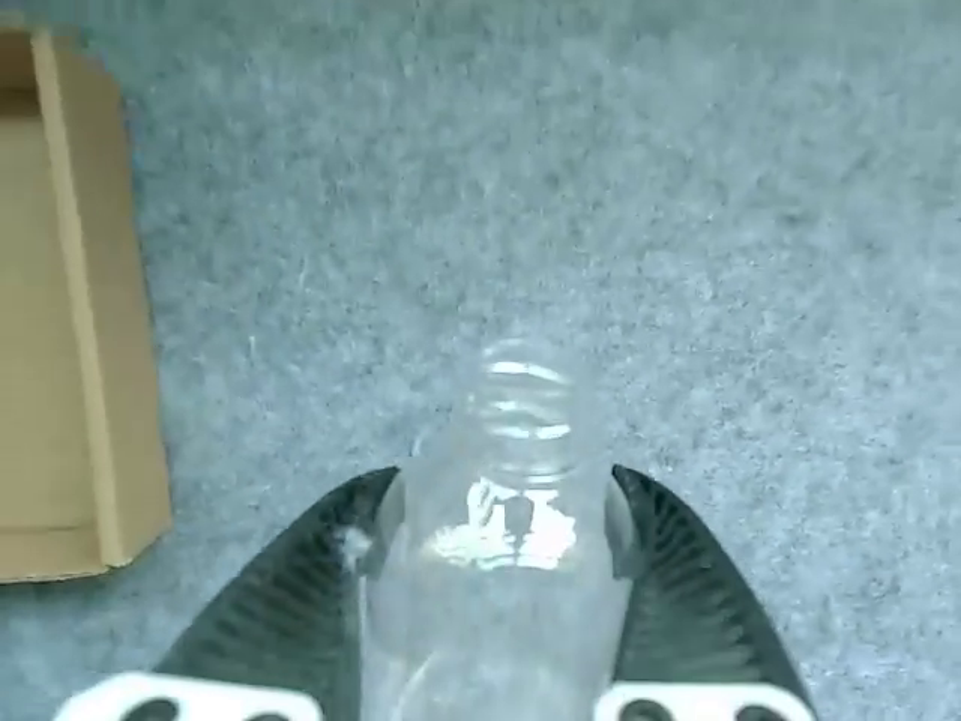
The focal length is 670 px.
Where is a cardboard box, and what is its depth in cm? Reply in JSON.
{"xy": [51, 443], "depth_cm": 23.2}
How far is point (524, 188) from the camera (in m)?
0.230
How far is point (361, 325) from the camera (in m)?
0.233
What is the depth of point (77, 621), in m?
0.241
